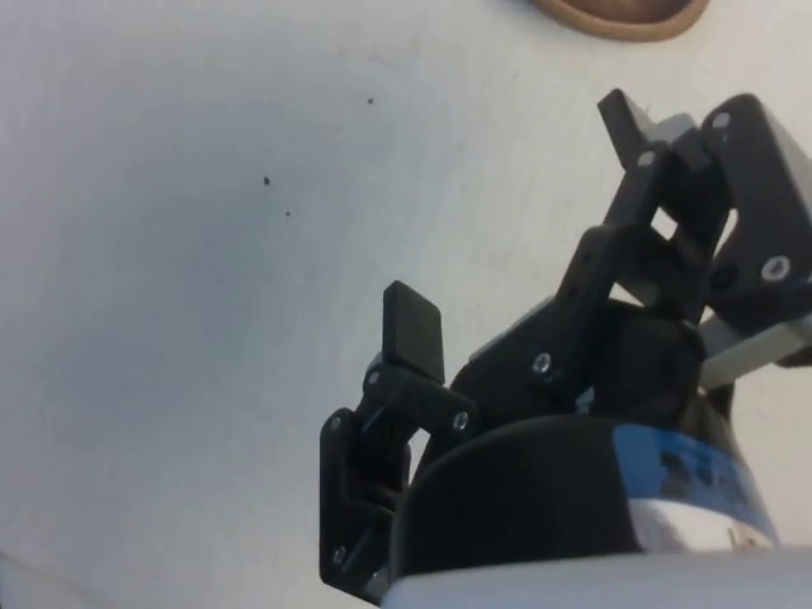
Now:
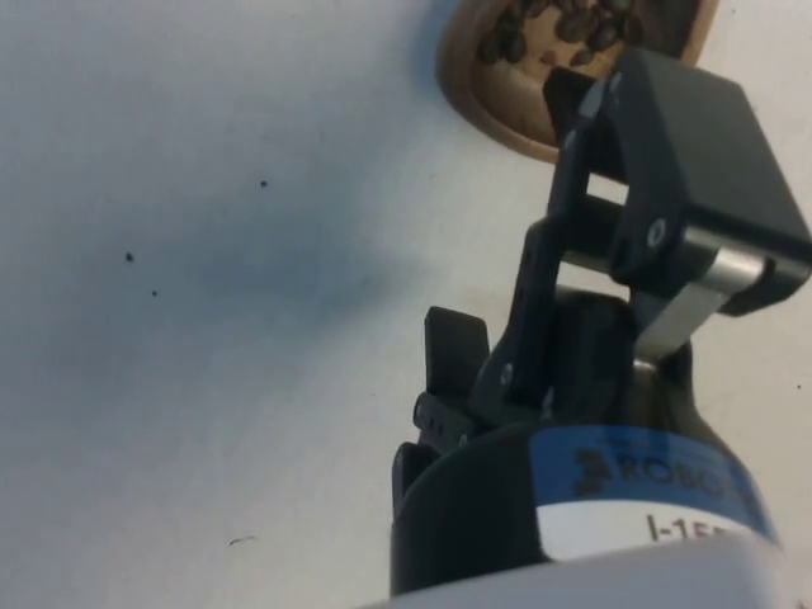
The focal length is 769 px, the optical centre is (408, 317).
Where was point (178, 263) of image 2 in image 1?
[305, 183]
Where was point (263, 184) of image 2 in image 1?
[370, 101]
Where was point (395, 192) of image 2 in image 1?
[481, 98]
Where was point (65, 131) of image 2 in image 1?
[213, 70]
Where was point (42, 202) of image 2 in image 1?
[197, 136]
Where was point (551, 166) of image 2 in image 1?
[619, 58]
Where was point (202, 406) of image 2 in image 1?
[331, 323]
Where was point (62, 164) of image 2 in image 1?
[212, 100]
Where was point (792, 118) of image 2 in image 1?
out of view
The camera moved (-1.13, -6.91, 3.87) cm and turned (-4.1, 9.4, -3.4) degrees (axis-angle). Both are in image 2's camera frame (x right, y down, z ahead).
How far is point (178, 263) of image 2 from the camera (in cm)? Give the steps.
Same point in image 1: (305, 183)
Lens distortion: small
With the camera's turn undone = (305, 183) rotated by (4.1, -9.4, 3.4) degrees = (180, 109)
Shift in y = 109 − 263 = -154 px
Pixels from centre = 109 − 317 = -208 px
Depth = (focal length × move down − pixels from centre × move ahead) ÷ shift = (769 × (-6.91) − (-208) × 3.87) ÷ (-154) = (-5313.79 − (-804.96)) ÷ (-154) = -4508.83 ÷ (-154) = 29.3 cm
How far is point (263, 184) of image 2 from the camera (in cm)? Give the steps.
Same point in image 1: (370, 101)
Lens distortion: small
With the camera's turn undone = (370, 101) rotated by (4.1, -9.4, 3.4) degrees = (254, 29)
Shift in y = 29 − 184 = -155 px
Pixels from centre = 29 − 317 = -288 px
Depth = (focal length × move down − pixels from centre × move ahead) ÷ shift = (769 × (-6.91) − (-288) × 3.87) ÷ (-155) = (-5313.79 − (-1114.56)) ÷ (-155) = -4199.23 ÷ (-155) = 27.1 cm
